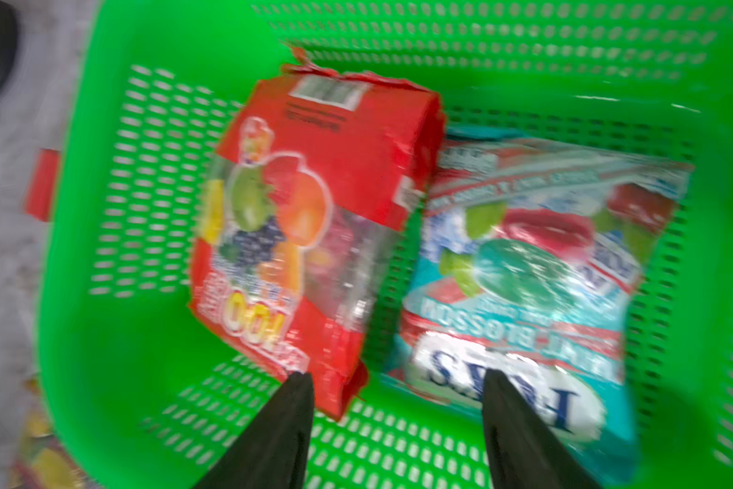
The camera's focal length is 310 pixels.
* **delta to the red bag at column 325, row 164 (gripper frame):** left 3.9 cm / up 3.4 cm / forward 9.2 cm
